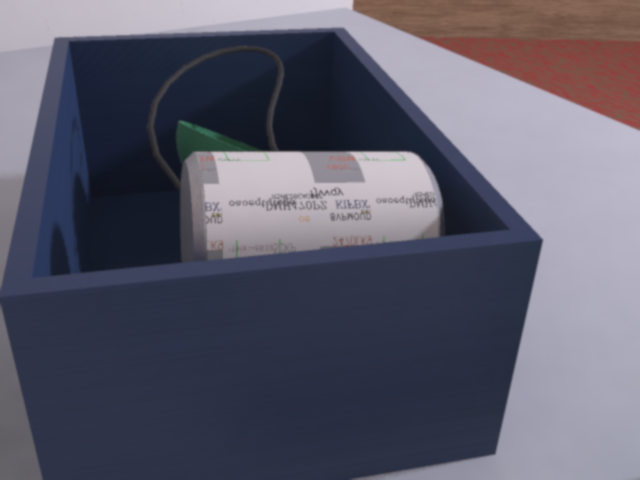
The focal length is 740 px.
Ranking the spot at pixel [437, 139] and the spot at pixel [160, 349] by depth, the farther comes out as the spot at pixel [437, 139].
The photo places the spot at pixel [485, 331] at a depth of 0.308m.
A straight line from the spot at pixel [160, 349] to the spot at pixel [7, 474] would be 0.120m long.
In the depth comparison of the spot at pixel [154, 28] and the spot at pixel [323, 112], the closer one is the spot at pixel [323, 112].
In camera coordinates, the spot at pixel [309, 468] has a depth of 0.326m.
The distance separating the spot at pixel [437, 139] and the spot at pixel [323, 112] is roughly 0.202m.
